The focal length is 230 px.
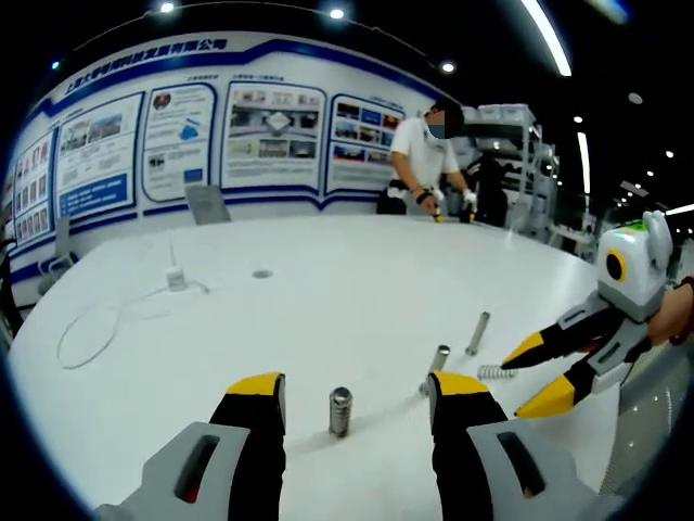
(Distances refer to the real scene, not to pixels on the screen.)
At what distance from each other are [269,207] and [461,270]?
188.0 centimetres

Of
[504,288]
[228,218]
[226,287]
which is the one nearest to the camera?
[226,287]

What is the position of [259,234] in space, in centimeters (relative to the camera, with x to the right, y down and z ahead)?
(-30.5, -10.2, 69.9)

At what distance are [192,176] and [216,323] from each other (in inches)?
74.68

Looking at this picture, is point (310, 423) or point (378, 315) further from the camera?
point (378, 315)

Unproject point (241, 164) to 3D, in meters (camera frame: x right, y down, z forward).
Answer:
(-0.979, -0.887, 1.693)

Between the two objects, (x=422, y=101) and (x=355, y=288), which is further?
(x=422, y=101)

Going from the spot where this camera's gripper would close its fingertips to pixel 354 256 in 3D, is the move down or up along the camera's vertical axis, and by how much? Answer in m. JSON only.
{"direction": "up", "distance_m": 0.082}

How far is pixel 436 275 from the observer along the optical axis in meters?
0.491

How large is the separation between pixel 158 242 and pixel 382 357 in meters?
0.783

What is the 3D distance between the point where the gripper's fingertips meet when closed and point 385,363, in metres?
0.136

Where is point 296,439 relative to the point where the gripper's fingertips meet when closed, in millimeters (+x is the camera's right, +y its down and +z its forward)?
(-50, 81, 27)

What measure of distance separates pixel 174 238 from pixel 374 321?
0.749 meters

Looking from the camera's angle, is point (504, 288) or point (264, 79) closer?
point (504, 288)

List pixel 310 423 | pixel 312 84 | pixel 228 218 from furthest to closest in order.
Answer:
pixel 312 84, pixel 228 218, pixel 310 423

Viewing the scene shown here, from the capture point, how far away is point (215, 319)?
27.4 centimetres

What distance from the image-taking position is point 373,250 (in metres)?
0.627

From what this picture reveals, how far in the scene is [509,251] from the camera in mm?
791

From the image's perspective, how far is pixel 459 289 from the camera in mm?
429

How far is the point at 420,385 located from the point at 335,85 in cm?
253.7

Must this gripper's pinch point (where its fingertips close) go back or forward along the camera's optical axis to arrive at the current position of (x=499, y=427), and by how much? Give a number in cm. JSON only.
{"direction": "back", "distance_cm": 5.9}

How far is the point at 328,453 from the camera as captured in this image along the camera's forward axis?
0.440ft

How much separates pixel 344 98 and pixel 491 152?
256.5 cm

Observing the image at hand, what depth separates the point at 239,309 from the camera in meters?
0.306

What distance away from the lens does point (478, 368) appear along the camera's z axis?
22.5 centimetres

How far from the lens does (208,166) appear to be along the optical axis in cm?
153.9

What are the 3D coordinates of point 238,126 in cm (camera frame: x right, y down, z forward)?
(-99.9, -120.7, 153.4)
